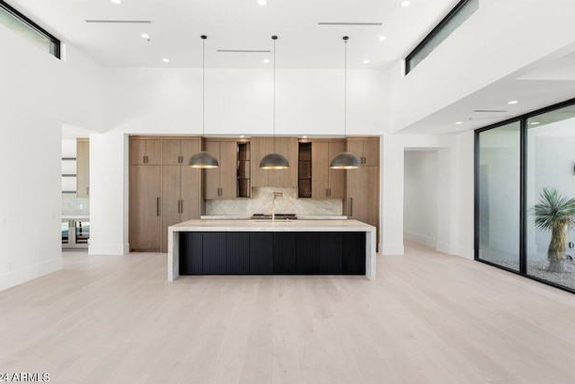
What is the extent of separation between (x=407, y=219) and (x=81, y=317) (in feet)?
27.7

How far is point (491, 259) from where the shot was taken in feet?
20.3

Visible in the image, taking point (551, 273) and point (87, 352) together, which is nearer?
point (87, 352)

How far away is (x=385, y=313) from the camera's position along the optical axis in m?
3.60

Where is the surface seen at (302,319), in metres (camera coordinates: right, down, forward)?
(0.16, 1.38, 3.41)

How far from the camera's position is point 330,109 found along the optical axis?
7.11 m

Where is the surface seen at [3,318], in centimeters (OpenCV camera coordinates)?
(-310, 138, 338)

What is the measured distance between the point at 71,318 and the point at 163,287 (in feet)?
4.18

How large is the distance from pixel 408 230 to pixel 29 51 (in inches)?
372

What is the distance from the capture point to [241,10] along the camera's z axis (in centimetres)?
472

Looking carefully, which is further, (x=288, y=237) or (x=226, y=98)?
(x=226, y=98)

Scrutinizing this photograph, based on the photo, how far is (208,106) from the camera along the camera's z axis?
7.04 metres

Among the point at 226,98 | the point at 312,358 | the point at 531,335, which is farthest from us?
the point at 226,98

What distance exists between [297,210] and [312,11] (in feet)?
14.4

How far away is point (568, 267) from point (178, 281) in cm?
575

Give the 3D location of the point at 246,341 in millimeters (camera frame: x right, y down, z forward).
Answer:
(-379, 1377, 2898)

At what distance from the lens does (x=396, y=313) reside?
3.61m

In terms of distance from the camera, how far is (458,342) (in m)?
2.93

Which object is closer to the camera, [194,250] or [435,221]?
[194,250]

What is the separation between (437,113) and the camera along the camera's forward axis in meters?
5.26

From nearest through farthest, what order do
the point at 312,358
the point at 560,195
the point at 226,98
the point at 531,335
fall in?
the point at 312,358 < the point at 531,335 < the point at 560,195 < the point at 226,98

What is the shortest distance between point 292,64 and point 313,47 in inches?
35.2

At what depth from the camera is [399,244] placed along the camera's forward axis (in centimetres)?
714
